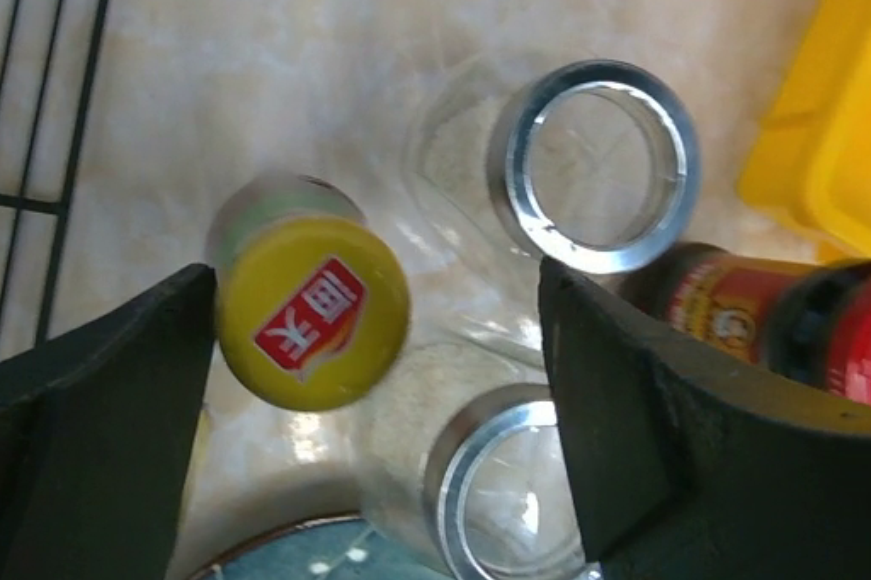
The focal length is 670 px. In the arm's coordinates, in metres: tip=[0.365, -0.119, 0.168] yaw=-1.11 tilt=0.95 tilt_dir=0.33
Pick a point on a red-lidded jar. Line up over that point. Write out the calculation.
Red-lidded jar: pixel (825, 327)
Spot straight below the gripper: (375, 278)
Error right in the image: about 0.145 m
Error up in the image: about -0.018 m
Image right, in the arm's axes = (cos(yaw), sin(yaw)) = (cos(-1.11), sin(-1.11)) = (0.445, -0.896)
Image up, in the arm's axes = (-sin(yaw), cos(yaw)) = (0.896, 0.445)
Move = error right * image right + error up * image up = 0.145 * (0.445, -0.896) + (-0.018) * (0.896, 0.445) = (0.048, -0.138) m
Goal = tip + move = (0.365, -0.119) + (0.048, -0.138) = (0.413, -0.257) m
Length of the move = sqrt(0.048^2 + (-0.138)^2) = 0.146 m
Lined up to begin with (within 0.02 m)? 0.146 >= 0.02, so no
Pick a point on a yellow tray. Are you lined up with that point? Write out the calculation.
Yellow tray: pixel (825, 170)
Spot straight below the gripper: (375, 278)
Error right in the image: about 0.204 m
Error up in the image: about 0.037 m
Image right, in the arm's axes = (cos(yaw), sin(yaw)) = (cos(-1.11), sin(-1.11)) = (0.445, -0.896)
Image up, in the arm's axes = (-sin(yaw), cos(yaw)) = (0.896, 0.445)
Move = error right * image right + error up * image up = 0.204 * (0.445, -0.896) + 0.037 * (0.896, 0.445) = (0.124, -0.166) m
Goal = tip + move = (0.365, -0.119) + (0.124, -0.166) = (0.489, -0.285) m
Length of the move = sqrt(0.124^2 + (-0.166)^2) = 0.207 m
Lined up (within 0.02 m)? 0.207 >= 0.02, so no
